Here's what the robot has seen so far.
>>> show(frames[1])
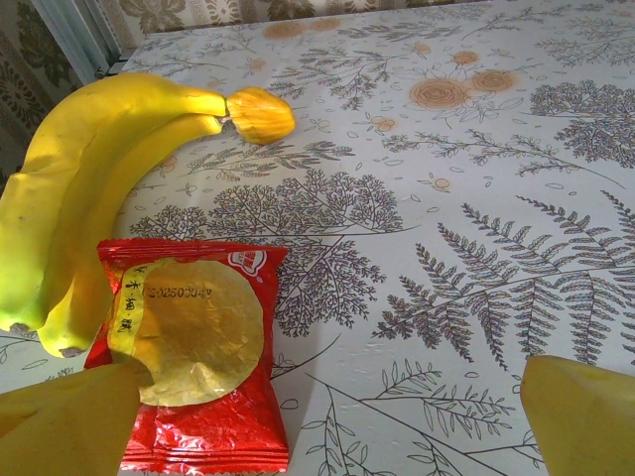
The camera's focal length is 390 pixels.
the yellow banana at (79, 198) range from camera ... 0.174 m
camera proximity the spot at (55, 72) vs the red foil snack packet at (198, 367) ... the red foil snack packet at (198, 367)
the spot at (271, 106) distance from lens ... 0.227 m
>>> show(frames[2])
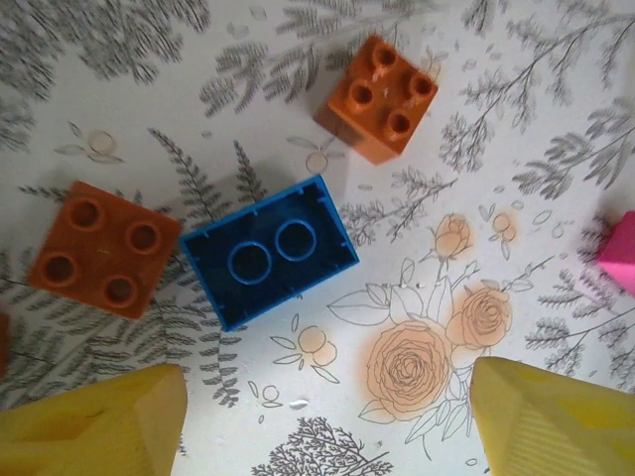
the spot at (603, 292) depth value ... 0.187 m
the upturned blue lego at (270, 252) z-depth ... 0.126 m
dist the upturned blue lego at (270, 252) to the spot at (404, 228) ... 0.060 m
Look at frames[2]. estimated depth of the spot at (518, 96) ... 0.173 m
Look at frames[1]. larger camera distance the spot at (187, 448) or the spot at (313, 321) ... the spot at (313, 321)
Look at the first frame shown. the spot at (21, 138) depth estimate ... 0.339 m
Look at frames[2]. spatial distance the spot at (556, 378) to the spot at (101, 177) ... 0.138 m
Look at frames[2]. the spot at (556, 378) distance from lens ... 0.077 m
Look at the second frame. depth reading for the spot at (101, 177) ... 0.126 m
